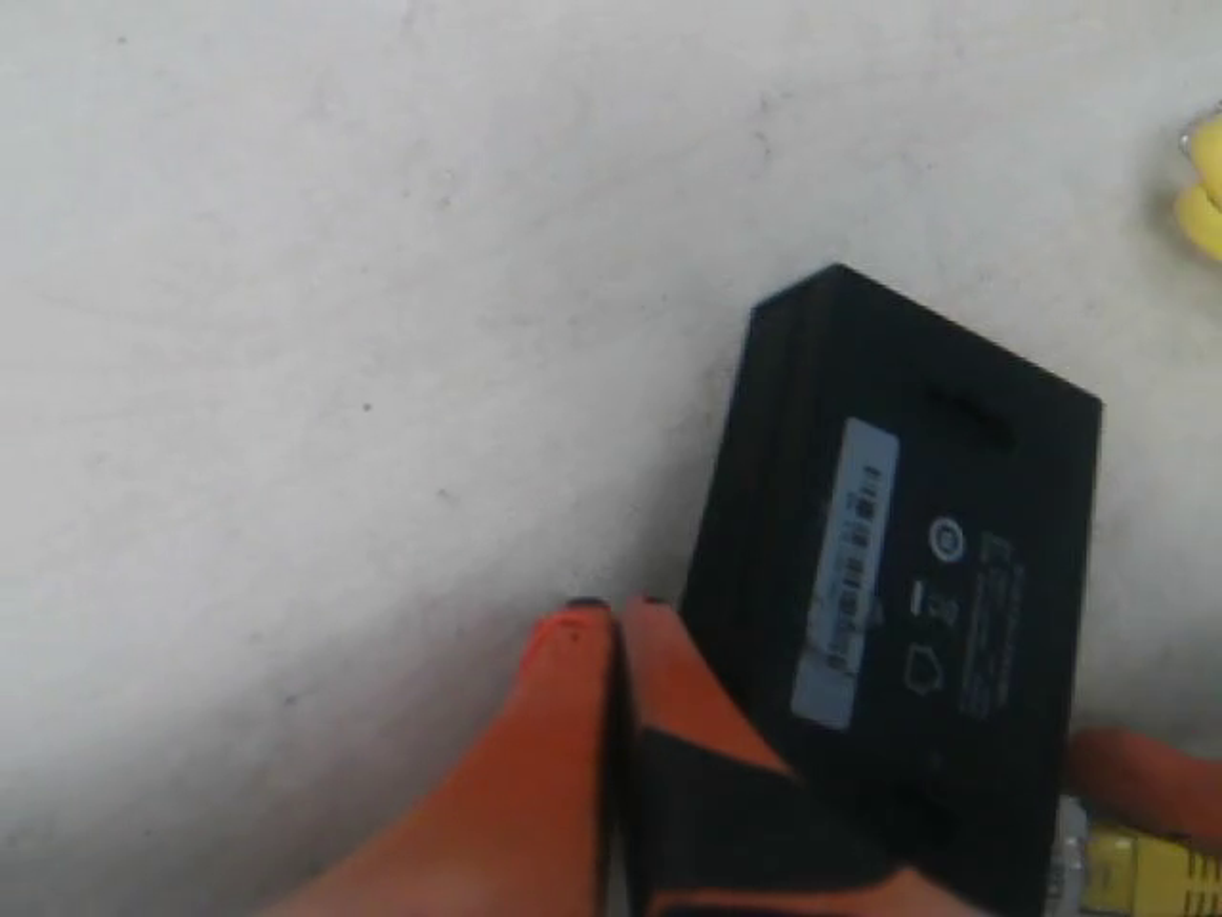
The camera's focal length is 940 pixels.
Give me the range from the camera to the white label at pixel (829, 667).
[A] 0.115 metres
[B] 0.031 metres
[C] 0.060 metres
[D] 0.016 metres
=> A
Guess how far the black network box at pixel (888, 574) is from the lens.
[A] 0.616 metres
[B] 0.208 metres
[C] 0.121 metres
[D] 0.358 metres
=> C
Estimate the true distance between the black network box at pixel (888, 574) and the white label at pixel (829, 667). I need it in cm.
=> 1.5 centimetres.
